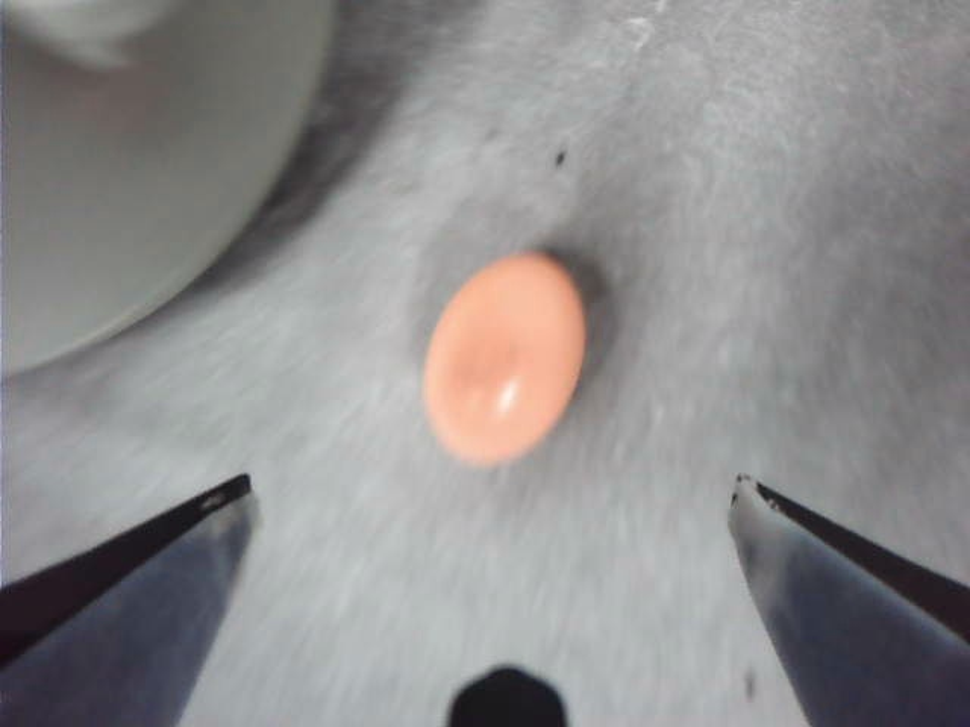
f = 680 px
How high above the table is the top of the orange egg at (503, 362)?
3.4cm

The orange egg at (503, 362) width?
4.2cm

